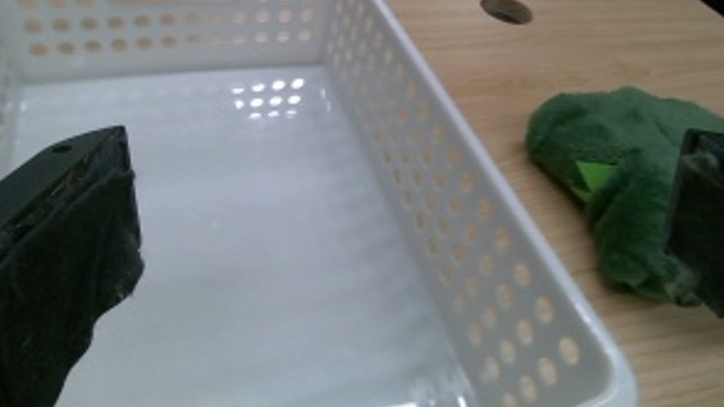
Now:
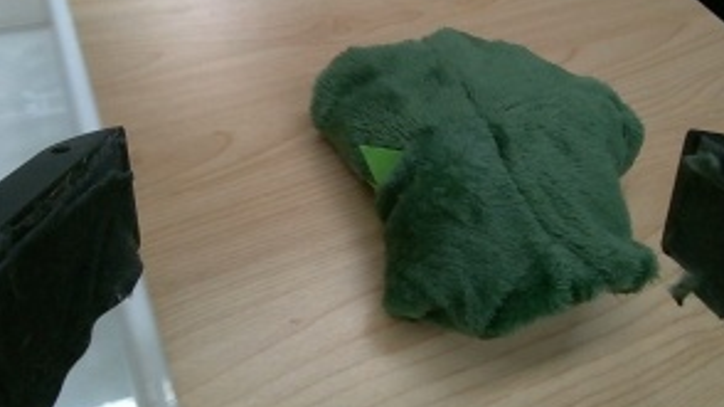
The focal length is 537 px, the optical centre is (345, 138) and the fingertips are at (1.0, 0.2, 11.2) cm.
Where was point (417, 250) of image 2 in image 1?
[636, 233]
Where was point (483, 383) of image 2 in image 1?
[685, 347]
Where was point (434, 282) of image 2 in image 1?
[654, 255]
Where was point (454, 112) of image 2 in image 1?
[653, 140]
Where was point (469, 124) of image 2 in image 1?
[666, 149]
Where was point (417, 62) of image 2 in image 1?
[616, 106]
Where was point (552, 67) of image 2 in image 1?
[721, 119]
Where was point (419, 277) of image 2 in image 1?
[641, 251]
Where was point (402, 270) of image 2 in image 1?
[624, 247]
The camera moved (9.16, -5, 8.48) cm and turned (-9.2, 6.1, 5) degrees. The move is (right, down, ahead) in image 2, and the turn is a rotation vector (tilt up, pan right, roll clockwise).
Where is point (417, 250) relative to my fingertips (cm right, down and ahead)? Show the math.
Match in image 1: (636, 233)
Lens distortion: small
Corrected for the turn = (636, 233) rotated by (9.2, -6.1, -5) degrees = (566, 122)
Disparity in x = 566 - 417 = 149 px
Pixels from centre = 566 - 345 = 221 px
Depth = (focal length * move right - pixels from centre * move ahead) / disparity = (537 * 9.16 - 221 * 8.48) / 149 = (4918.92 - 1874.08) / 149 = 3044.84 / 149 = 20.4 cm
Right of the camera = (x - centre x) * depth / focal length = (417 - 345) * 20.4 / 537 = 2.7 cm
Down from the camera = (y - centre y) * depth / focal length = (250 - 138) * 20.4 / 537 = 4.3 cm
From the fingertips = (right, down, depth) - fingertips = (2.7, 4.3, 20.4) - (1.0, 0.2, 11.2) = (1.7, 4.1, 9.2) cm
Between the fingers? no
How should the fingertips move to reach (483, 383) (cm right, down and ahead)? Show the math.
Match in image 1: (685, 347)
Lens distortion: small
Corrected for the turn = (685, 347) rotated by (9.2, -6.1, -5) degrees = (609, 219)
Disparity in y = 219 - 383 = -164 px
Pixels from centre = 219 - 138 = 81 px
Depth = (focal length * move down - pixels from centre * move ahead) / disparity = (537 * (-5) - 81 * 8.48) / (-164) = (-2685 - 686.88) / (-164) = -3371.88 / (-164) = 20.6 cm
Right of the camera = (x - centre x) * depth / focal length = (483 - 345) * 20.6 / 537 = 5.3 cm
Down from the camera = (y - centre y) * depth / focal length = (383 - 138) * 20.6 / 537 = 9.4 cm
From the fingertips = (right, down, depth) - fingertips = (5.3, 9.4, 20.6) - (1.0, 0.2, 11.2) = (4.3, 9.2, 9.4) cm
Between the fingers? no
